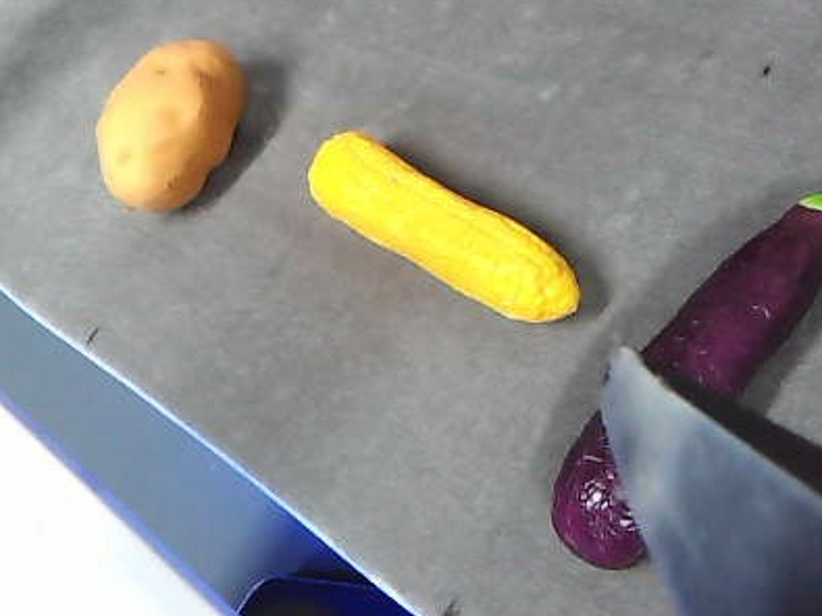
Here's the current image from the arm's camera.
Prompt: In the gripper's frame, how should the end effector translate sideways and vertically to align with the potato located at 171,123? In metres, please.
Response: 0.05 m left, 0.06 m down

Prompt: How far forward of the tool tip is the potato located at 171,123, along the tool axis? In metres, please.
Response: 0.31 m

